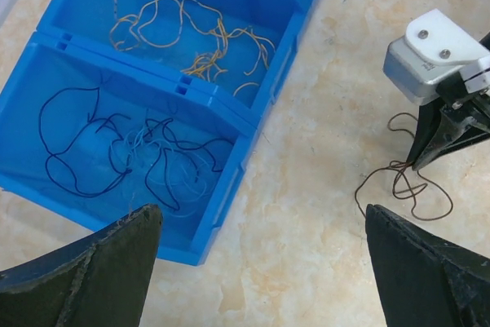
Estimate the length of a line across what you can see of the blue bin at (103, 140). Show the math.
True size: about 14.9 cm
Opposite edges: (79, 223), (145, 73)
Size in the image = sqrt((145 - 79)^2 + (223 - 73)^2) = 164 px
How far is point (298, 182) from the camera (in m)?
0.41
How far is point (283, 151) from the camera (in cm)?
41.5
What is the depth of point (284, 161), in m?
0.41
